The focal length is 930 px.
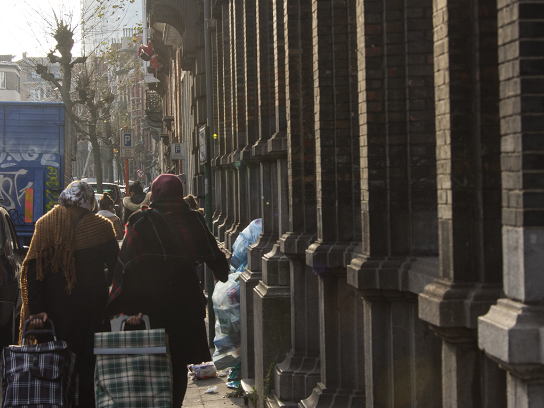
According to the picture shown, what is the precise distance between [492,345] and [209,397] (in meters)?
5.63

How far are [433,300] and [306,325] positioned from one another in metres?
3.02

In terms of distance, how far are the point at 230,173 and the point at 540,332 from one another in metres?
10.1

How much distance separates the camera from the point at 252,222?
31.2 ft

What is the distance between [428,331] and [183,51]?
58.2 feet

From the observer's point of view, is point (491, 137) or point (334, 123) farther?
point (334, 123)

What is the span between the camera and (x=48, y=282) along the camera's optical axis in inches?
244

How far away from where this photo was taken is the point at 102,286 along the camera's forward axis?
20.8ft

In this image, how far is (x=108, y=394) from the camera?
5.72m

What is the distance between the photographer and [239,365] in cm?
876

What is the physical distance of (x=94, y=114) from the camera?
45728 millimetres

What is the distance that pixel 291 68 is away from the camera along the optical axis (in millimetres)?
6634

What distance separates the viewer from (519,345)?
2805 millimetres

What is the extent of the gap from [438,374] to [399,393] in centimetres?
23

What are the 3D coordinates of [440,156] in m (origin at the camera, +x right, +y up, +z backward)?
(0.66, 0.18, -3.62)

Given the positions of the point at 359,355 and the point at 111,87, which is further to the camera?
the point at 111,87

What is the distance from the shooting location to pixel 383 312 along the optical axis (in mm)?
4586

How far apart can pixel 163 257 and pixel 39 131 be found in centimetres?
1607

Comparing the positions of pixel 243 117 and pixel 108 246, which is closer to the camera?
pixel 108 246

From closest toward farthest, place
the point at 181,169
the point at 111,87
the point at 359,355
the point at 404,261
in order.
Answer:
1. the point at 404,261
2. the point at 359,355
3. the point at 181,169
4. the point at 111,87

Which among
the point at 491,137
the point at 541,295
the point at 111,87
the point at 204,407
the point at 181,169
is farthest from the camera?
the point at 111,87

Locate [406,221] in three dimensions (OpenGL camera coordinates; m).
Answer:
(0.67, -0.09, -4.64)

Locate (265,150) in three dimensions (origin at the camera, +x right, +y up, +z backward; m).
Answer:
(-0.06, 0.47, -8.21)
